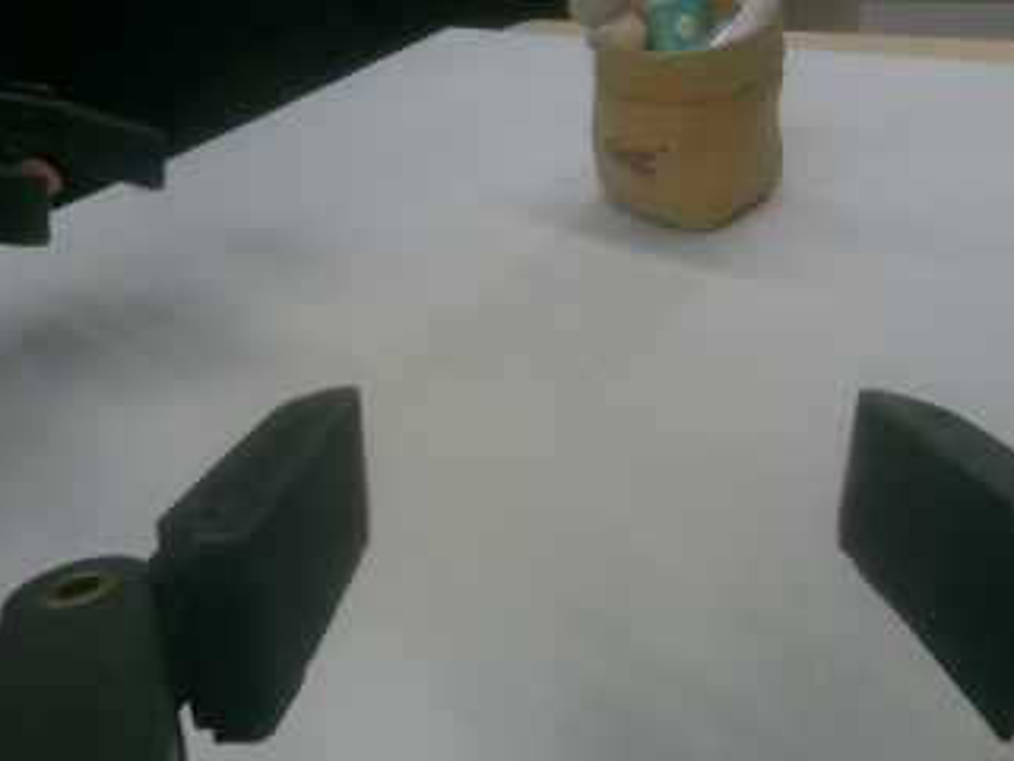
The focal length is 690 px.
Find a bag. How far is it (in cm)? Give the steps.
Position in the image: (689, 125)
Edges: (594, 117), (777, 117)
Apparent span = 777 - 594 = 183 px
Actual span ~ 7.7 cm
Depth = focal length * actual span / apparent span = 690 * 7.7 / 183 = 29.0 cm
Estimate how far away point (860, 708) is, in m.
0.147
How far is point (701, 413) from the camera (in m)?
0.221
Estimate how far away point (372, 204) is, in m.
0.385
